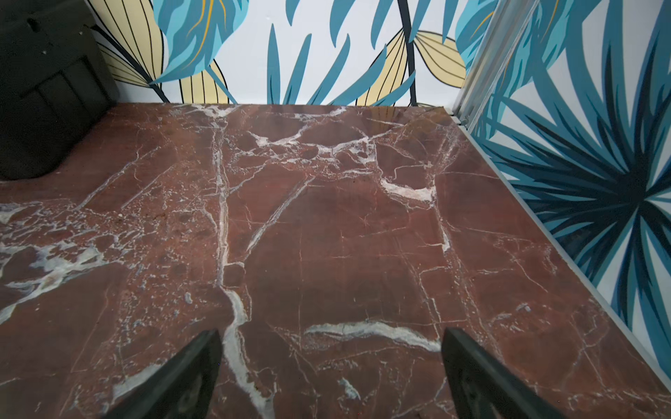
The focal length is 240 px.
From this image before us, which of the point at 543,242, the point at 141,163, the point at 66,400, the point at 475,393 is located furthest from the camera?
the point at 141,163

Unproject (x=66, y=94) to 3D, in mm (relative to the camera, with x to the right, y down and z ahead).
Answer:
(-302, -120, 269)

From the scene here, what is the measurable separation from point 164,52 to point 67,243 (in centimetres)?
28.5

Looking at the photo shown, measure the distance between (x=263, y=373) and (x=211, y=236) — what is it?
121mm

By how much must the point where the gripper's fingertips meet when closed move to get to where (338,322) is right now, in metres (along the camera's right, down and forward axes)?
(0.006, 0.033, 0.085)

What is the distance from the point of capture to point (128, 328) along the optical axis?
0.554ft

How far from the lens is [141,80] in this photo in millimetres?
374

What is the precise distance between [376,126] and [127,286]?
33.9 cm

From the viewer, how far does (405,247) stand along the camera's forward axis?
0.23m

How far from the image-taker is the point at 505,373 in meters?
0.07

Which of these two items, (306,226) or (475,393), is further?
(306,226)

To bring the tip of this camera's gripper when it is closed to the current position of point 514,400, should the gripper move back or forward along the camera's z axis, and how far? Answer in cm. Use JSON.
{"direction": "back", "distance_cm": 3.5}

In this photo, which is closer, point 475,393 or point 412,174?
point 475,393

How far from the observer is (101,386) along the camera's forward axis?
0.15 meters

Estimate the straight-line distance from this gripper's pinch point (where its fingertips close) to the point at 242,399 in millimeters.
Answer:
99

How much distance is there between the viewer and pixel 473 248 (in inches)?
9.13

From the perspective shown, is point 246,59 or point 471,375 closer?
point 471,375

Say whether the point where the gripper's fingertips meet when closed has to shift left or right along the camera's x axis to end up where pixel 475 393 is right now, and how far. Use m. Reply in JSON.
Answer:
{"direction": "right", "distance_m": 0.048}

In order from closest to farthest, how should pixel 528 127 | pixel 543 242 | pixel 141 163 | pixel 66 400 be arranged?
1. pixel 66 400
2. pixel 543 242
3. pixel 141 163
4. pixel 528 127

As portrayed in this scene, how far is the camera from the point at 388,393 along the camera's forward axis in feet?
0.51

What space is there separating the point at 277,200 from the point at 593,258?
1.190ft

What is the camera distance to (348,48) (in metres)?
0.37

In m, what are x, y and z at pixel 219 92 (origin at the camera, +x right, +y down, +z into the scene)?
(-0.184, -0.179, 0.397)

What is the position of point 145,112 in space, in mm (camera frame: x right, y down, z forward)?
(-270, -128, 346)

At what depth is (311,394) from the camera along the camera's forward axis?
5.98 inches

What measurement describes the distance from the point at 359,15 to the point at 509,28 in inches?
8.76

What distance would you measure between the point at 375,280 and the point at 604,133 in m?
0.30
